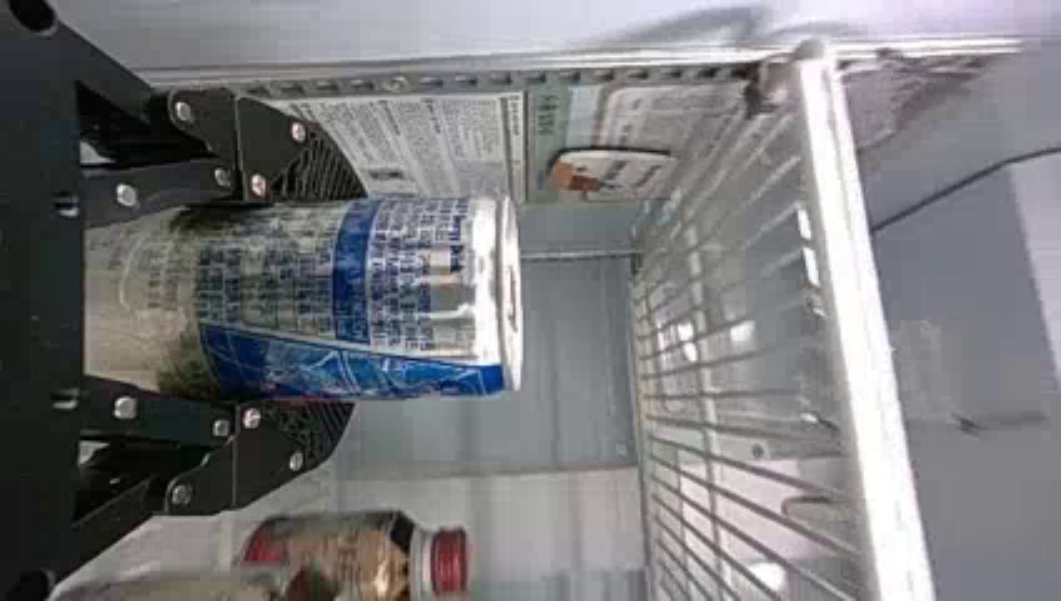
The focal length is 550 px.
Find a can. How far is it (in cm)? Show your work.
Pixel: (334, 301)
Endpoints: (304, 204), (304, 396)
Span in the image = 396 - 204 = 192 px
Real span ≈ 4.9 cm
Depth = focal length × real span / span in the image = 550 × 4.9 / 192 = 14.0 cm
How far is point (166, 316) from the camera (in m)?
0.132
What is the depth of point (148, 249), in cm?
13.5
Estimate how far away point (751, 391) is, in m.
0.243
